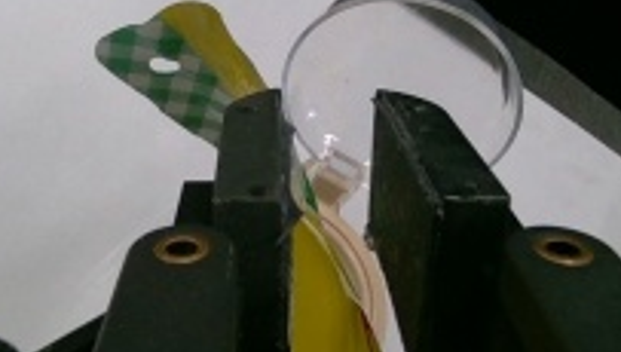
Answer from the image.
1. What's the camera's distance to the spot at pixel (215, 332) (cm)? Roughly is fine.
6 centimeters.
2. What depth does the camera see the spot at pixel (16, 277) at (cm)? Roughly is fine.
29 centimeters.
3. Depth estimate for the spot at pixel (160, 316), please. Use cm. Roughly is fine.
6 centimeters.
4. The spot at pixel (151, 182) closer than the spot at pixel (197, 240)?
Nope.
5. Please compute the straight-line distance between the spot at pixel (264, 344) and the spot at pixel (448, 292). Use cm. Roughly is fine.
2 centimeters.
